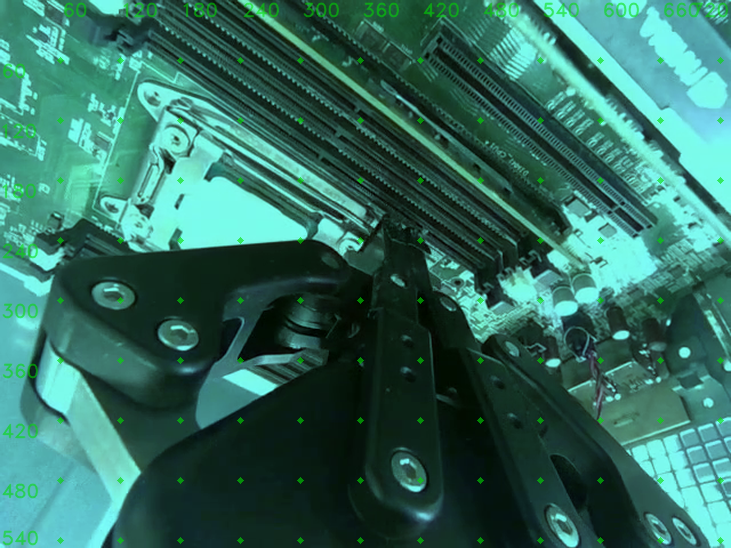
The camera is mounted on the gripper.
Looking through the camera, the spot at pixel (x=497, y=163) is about 14.3 cm away.
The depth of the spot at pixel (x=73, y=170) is 16.8 cm.
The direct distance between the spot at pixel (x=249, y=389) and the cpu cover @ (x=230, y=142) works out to 14.2 cm.
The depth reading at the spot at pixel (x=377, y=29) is 12.1 cm.
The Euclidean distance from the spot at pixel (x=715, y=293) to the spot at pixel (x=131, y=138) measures 21.0 cm.
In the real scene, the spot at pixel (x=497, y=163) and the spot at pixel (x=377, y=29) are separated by 5.4 cm, point to point.
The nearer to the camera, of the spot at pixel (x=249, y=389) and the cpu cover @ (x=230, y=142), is the cpu cover @ (x=230, y=142).
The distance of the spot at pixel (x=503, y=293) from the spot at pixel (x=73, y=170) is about 16.4 cm.
